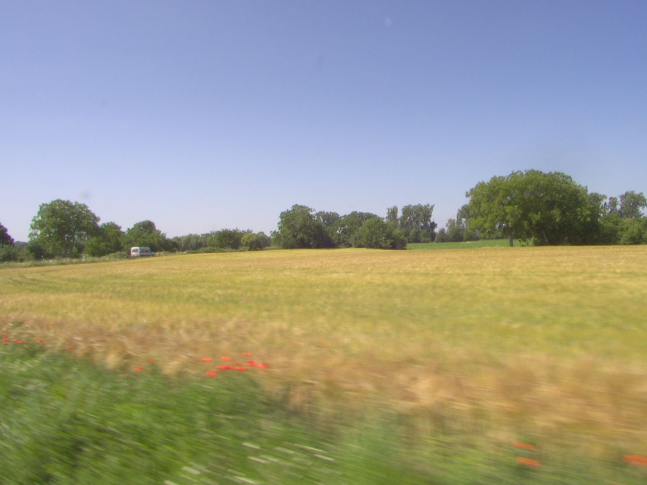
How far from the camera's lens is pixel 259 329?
7.83 meters

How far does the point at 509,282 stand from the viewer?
49.8 feet

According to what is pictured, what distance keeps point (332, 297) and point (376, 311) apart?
2730mm

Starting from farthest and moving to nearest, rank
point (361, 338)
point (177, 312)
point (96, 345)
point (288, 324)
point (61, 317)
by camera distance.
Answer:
1. point (177, 312)
2. point (61, 317)
3. point (288, 324)
4. point (361, 338)
5. point (96, 345)

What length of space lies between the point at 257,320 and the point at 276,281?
10349 millimetres

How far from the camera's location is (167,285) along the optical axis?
2125 cm

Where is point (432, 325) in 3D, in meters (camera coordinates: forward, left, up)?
(8.09, -2.04, -1.49)

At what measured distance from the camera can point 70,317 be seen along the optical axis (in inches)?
394

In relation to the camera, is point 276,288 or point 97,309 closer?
point 97,309

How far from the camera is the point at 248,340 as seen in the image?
711 centimetres

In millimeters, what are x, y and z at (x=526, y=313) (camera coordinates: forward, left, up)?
(8795, -4174, -1408)

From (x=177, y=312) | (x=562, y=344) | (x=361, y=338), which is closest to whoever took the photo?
(x=562, y=344)

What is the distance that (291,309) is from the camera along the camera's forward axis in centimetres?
1083

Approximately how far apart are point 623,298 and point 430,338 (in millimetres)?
6863

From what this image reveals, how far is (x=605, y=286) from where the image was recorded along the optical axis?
1233 cm

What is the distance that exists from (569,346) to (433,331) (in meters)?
2.32

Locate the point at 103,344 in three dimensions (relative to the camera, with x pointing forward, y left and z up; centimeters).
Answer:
(672, 319, -144)

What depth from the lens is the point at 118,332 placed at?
7125 millimetres

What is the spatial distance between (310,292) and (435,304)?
503 centimetres

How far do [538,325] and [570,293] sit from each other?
4788 mm

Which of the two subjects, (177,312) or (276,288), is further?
(276,288)

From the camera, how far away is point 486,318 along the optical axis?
359 inches

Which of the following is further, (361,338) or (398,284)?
(398,284)
